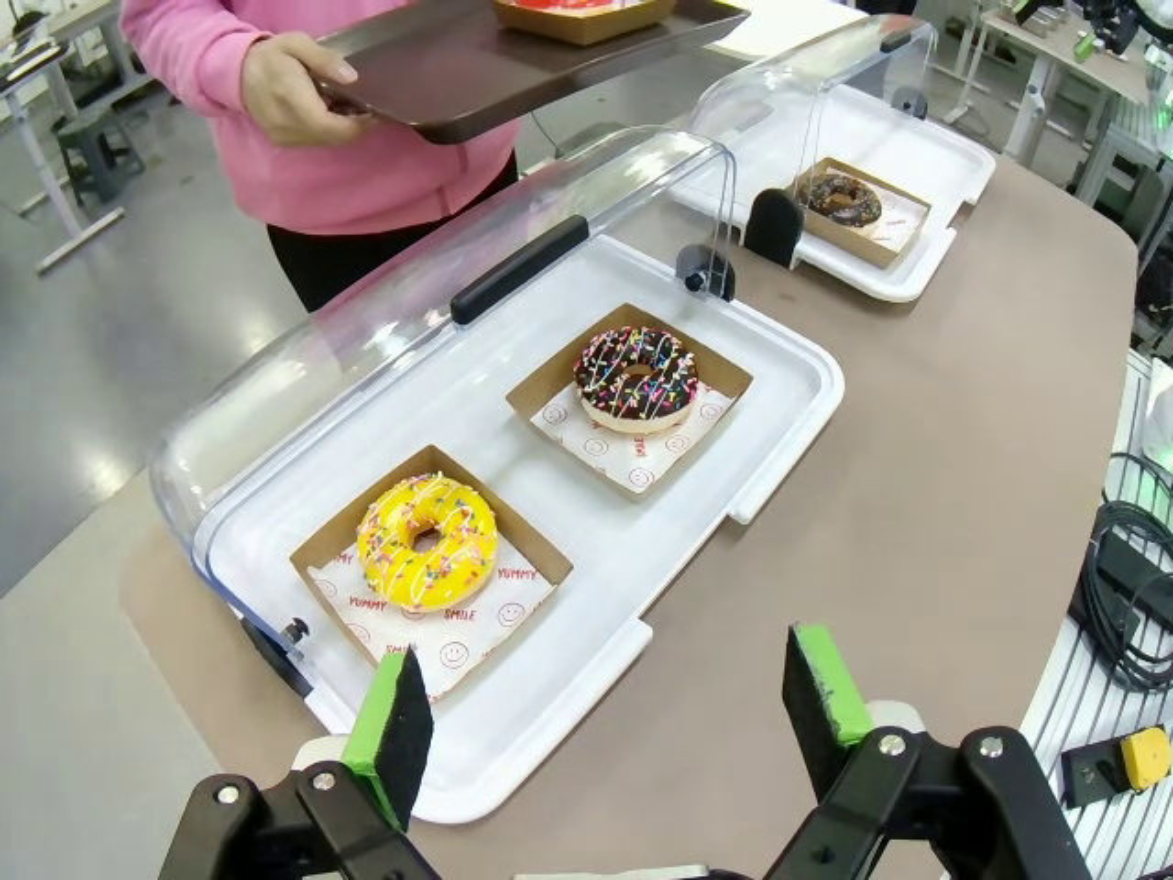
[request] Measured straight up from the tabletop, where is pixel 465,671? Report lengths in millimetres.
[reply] 23 mm
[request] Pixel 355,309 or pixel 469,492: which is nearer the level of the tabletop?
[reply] Pixel 469,492
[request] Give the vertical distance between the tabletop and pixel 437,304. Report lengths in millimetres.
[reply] 189 mm
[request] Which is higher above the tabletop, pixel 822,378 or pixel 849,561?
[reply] Pixel 822,378
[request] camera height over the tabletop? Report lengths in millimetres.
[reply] 411 mm
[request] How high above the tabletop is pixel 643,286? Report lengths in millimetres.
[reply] 16 mm
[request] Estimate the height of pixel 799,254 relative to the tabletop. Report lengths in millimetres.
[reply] 25 mm
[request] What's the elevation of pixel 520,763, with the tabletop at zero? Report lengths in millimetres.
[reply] 25 mm
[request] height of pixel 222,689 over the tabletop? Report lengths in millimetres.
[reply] 0 mm
